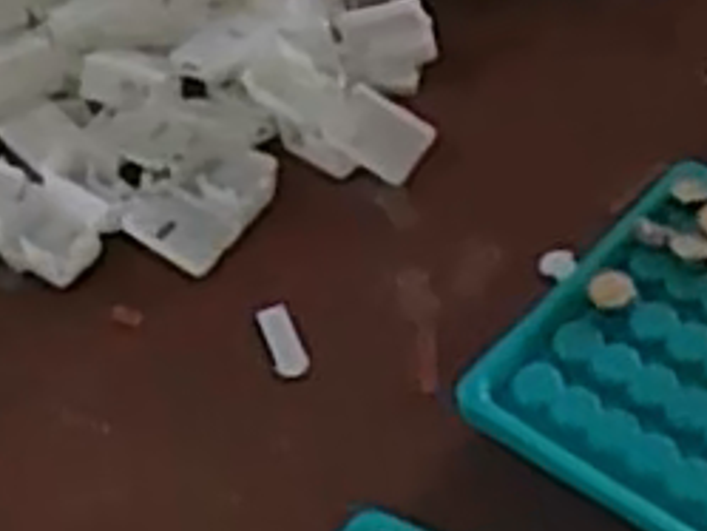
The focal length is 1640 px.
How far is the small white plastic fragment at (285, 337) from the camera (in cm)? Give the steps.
Opposite edges: (269, 306), (297, 379)
Physical size: about 2.1 cm
Apparent size = sqrt((297 - 269)^2 + (379 - 306)^2) = 78 px
Distance = focal length * physical size / apparent size = 1640 * 2.1 / 78 = 44.2 cm
